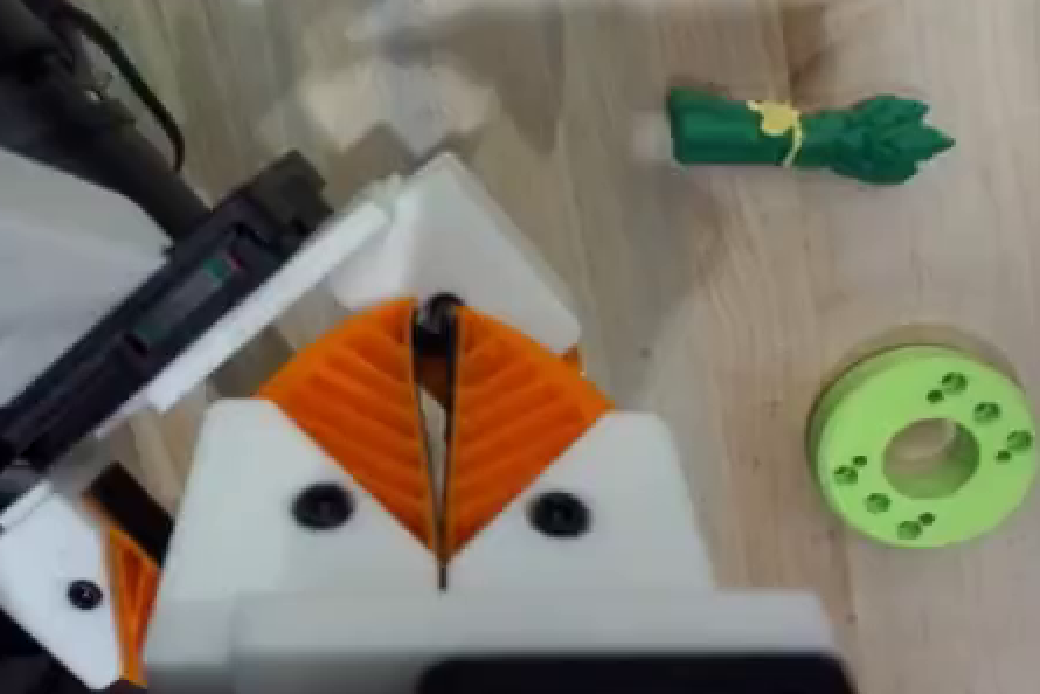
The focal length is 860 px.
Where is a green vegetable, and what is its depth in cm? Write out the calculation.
Location: (809, 134)
Endpoints: (670, 131), (955, 141)
Apparent size = √((955 − 670)² + (141 − 131)²) = 285 px
Physical size ≈ 10.2 cm
Distance = focal length × physical size / apparent size = 860 × 10.2 / 285 = 30.8 cm
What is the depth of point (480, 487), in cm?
13.1
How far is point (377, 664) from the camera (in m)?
0.095
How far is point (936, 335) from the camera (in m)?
0.365
